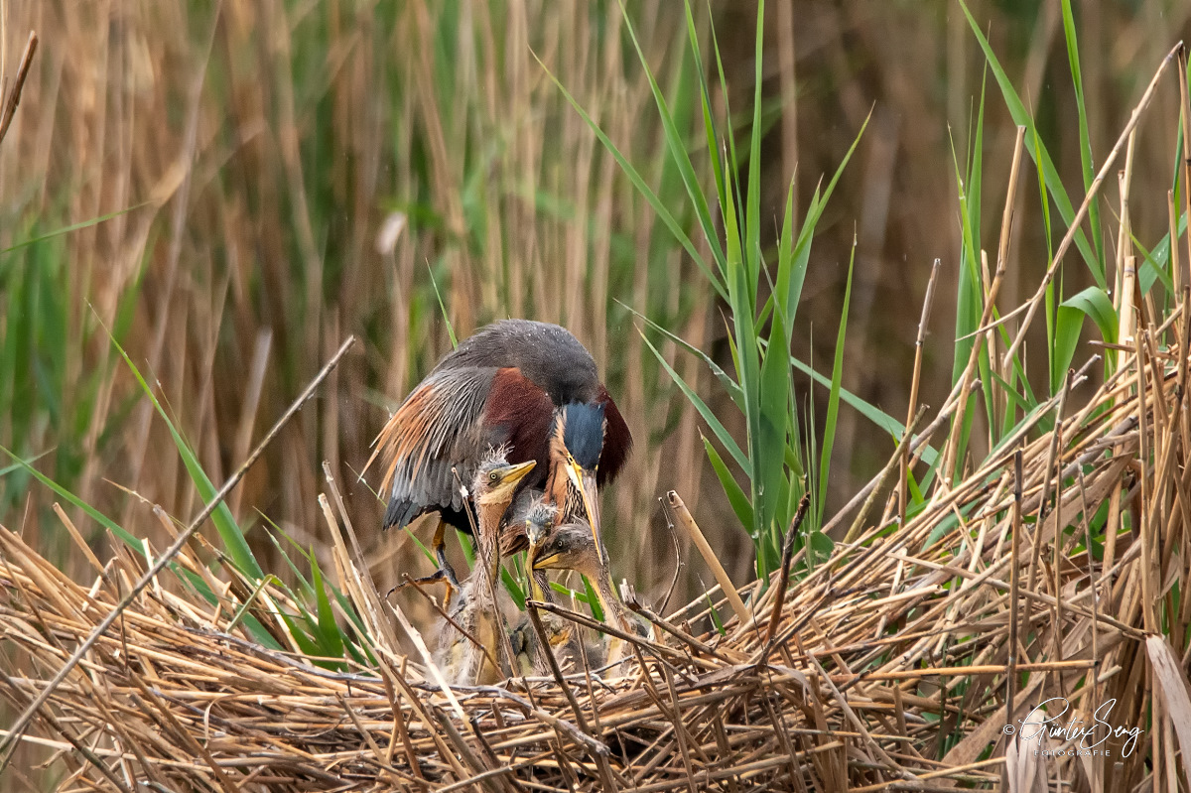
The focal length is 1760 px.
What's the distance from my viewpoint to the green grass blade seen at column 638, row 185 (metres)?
2.03 metres

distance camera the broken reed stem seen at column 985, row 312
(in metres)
1.87 metres

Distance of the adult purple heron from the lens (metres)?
2.38 metres

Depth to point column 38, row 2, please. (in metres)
2.75 metres

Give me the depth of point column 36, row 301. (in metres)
2.71 metres

